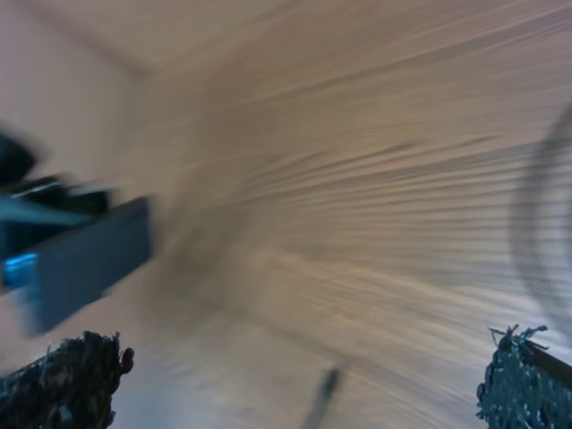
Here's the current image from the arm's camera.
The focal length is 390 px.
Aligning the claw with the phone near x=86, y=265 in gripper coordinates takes 20 cm to the left and 11 cm down.
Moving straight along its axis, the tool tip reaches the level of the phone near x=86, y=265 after 21 cm.
